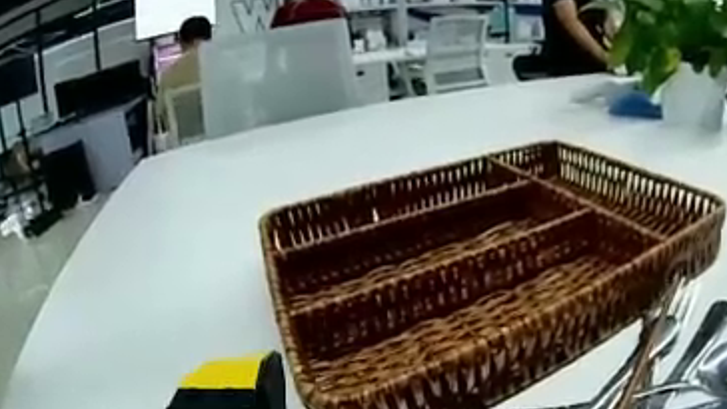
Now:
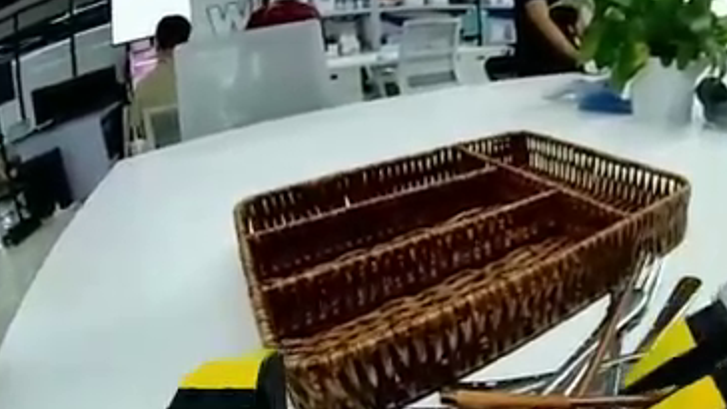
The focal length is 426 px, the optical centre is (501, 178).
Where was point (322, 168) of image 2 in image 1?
[349, 178]
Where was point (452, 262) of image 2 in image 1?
[483, 282]
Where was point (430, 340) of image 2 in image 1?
[462, 372]
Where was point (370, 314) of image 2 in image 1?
[400, 336]
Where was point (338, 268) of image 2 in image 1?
[368, 291]
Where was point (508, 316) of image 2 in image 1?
[541, 345]
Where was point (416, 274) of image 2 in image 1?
[446, 295]
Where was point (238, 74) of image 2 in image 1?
[265, 69]
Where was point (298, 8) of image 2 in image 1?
[324, 5]
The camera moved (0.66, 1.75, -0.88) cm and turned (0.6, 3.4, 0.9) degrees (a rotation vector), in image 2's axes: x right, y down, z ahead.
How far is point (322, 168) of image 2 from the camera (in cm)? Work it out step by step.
Same point in image 1: (349, 178)
Lens distortion: too large to triangulate
Estimated depth: about 57.9 cm
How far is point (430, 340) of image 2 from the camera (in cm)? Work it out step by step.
Same point in image 1: (462, 372)
Lens distortion: too large to triangulate
Estimated depth: about 20.4 cm
